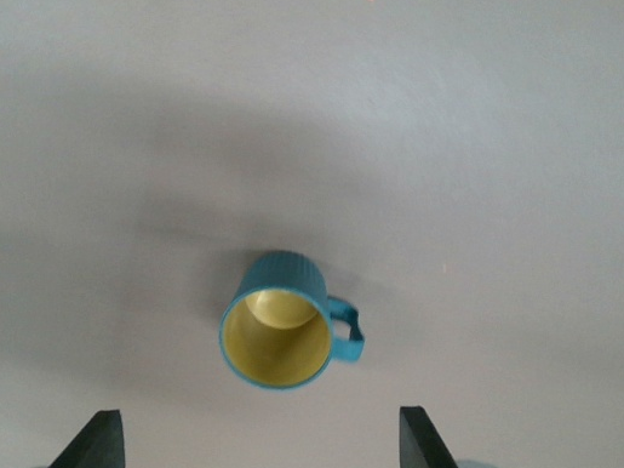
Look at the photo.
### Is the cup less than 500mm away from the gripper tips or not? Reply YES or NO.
YES

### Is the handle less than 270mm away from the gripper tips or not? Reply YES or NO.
YES

